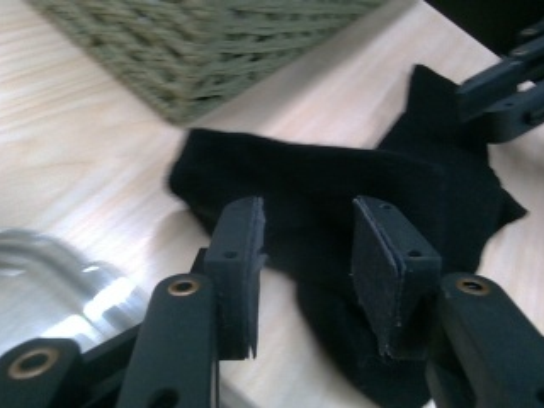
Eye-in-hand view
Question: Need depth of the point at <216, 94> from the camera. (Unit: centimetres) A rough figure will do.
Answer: The point at <216, 94> sits about 18 centimetres away.

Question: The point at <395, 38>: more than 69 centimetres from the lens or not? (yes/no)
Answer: No

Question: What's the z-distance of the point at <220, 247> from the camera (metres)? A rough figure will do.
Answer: Depth: 0.08 metres.

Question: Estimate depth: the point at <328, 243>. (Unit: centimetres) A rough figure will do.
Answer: The point at <328, 243> sits about 15 centimetres away.

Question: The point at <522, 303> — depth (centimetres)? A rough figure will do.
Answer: Its depth is about 20 centimetres.

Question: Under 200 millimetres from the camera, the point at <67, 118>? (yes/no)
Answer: Yes

